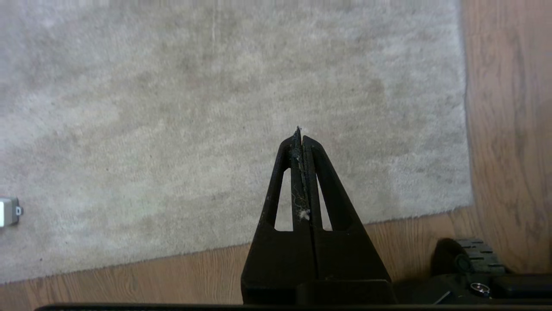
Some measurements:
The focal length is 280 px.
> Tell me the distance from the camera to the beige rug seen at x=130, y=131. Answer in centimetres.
56.4 cm.
